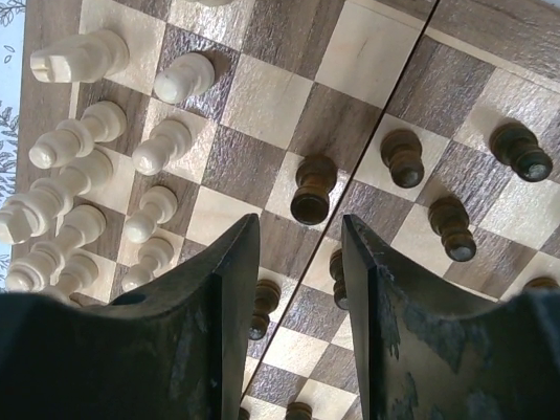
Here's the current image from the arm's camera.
Q1. Is the pale cream chessmen at column 102, row 124 on the right-hand or left-hand side of the taller dark chessman at column 401, row 147 in this picture? Return JSON.
A1. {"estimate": "left"}

Q2. If the gripper fingers can only open to 2.4 cm, is the pale cream chessmen at column 102, row 124 too wide to fit between them? Return JSON.
A2. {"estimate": false}

Q3. For a robot that picked up the dark pawn at column 513, row 142, which way would it carry it to reach the taller dark chessman at column 401, row 147, left or right in the frame? Return JSON.
A3. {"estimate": "left"}

